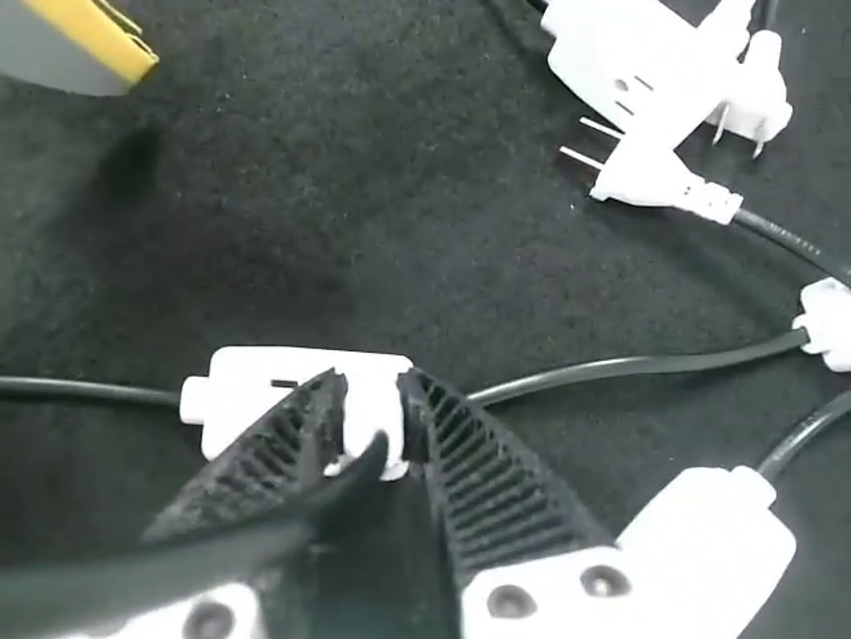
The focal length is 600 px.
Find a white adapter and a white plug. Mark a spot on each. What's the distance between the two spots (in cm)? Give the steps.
White adapter: at (249, 378), depth: about 15.3 cm
White plug: at (826, 300), depth: about 17.9 cm
Difference in the image plane: about 16.5 cm
Depth difference = 17.9 - 15.3 = 2.6 cm
Distance = sqrt(difference in the image plane^2 + depth difference^2) = sqrt(16.5^2 + 2.6^2) = 16.7 cm
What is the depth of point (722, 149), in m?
0.197
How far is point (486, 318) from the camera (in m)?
0.175
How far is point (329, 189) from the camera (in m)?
0.177
